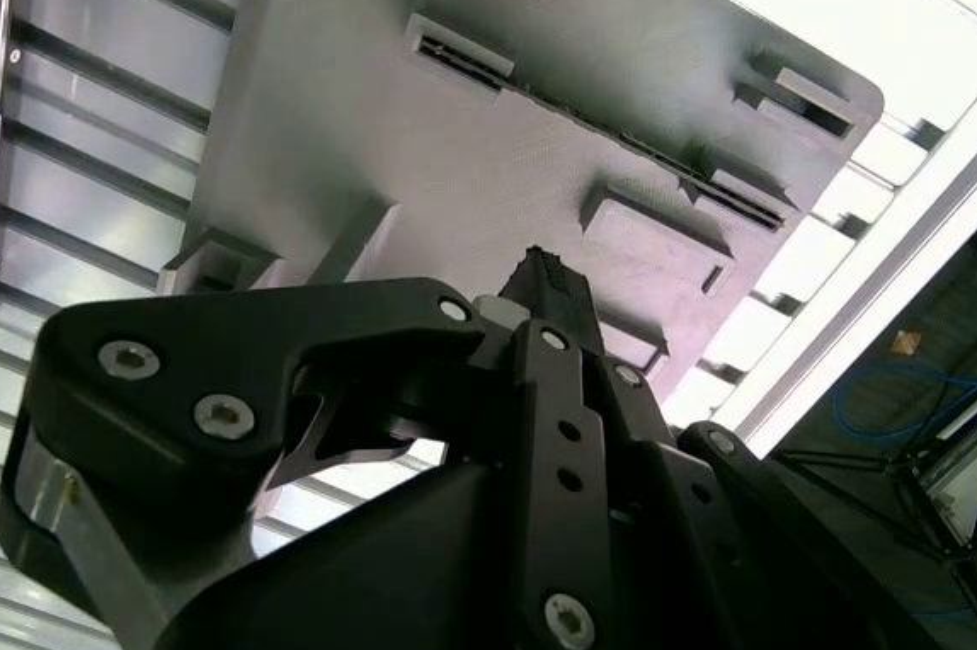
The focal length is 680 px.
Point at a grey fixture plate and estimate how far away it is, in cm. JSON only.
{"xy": [485, 82], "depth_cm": 21.5}
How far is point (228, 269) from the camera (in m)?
0.273
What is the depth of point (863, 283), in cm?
27.3
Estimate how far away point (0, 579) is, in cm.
40.8
